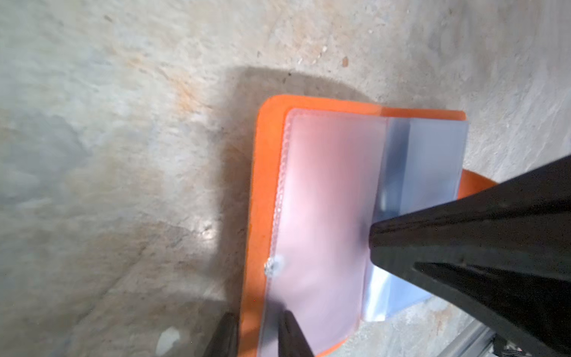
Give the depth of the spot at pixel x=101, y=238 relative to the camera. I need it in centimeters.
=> Roughly 6.4 centimeters from the viewpoint.
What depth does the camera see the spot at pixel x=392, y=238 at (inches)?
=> Estimated at 4.1 inches.
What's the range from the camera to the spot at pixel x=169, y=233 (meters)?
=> 0.075 meters.
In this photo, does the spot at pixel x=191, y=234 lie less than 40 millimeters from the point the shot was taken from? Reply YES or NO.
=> NO
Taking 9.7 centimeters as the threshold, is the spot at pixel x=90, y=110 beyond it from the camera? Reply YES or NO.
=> NO
